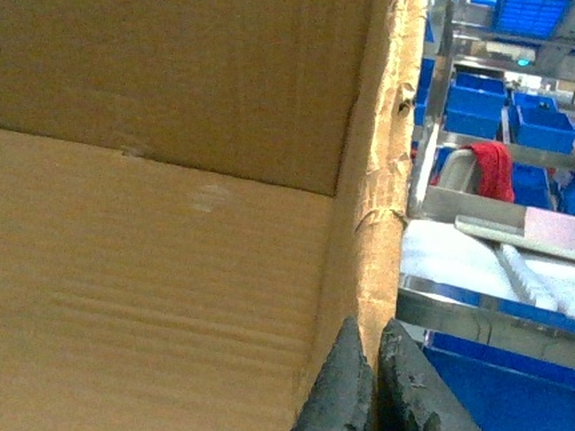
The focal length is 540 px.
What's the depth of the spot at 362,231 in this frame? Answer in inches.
5.2 inches
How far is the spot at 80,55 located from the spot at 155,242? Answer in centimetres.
11.3 centimetres
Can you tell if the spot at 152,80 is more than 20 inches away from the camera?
Nope
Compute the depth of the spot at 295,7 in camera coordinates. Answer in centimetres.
24.8 centimetres
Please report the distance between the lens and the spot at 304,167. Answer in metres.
0.331 metres
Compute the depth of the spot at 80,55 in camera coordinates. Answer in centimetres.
30.0 centimetres
